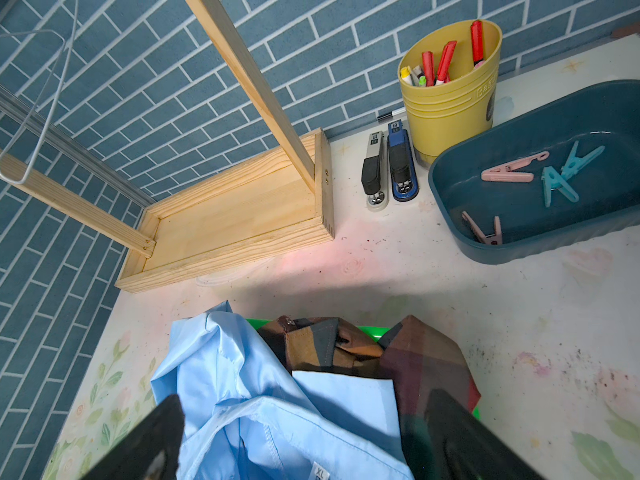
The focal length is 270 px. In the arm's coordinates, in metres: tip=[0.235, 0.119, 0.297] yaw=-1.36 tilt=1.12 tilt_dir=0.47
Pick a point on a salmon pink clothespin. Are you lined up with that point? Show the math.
Salmon pink clothespin: at (504, 172)
Where the gripper would land if it went straight down: (399, 426)
Error right in the image ≈ 0.183 m
Error up in the image ≈ 0.289 m
Image right, in the arm's axes = (cos(yaw), sin(yaw)) = (cos(-1.36), sin(-1.36)) = (0.209, -0.978)
Image up, in the arm's axes = (-sin(yaw), cos(yaw)) = (0.978, 0.209)
Move = error right * image right + error up * image up = 0.183 * (0.209, -0.978) + 0.289 * (0.978, 0.209) = (0.321, -0.119) m
Target = tip + move = (0.235, 0.119) + (0.321, -0.119) = (0.556, 0.000) m
Length of the move = sqrt(0.321^2 + (-0.119)^2) = 0.342 m
Lined up (within 0.02 m)? 0.342 >= 0.02, so no
